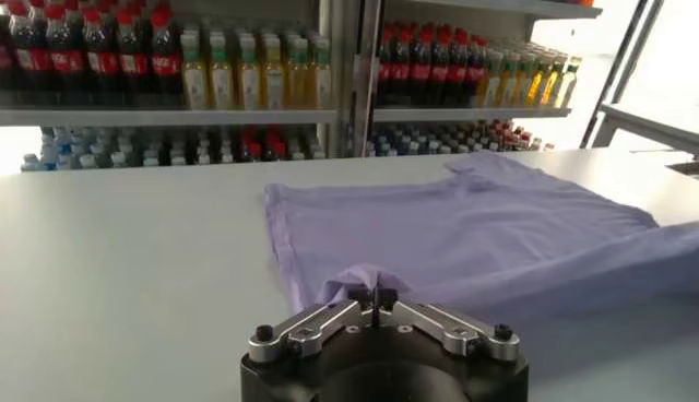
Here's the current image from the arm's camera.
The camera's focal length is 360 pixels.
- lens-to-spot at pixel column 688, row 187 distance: 0.68 meters.
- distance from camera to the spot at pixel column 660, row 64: 2.16 meters.
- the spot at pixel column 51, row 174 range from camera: 0.50 meters.
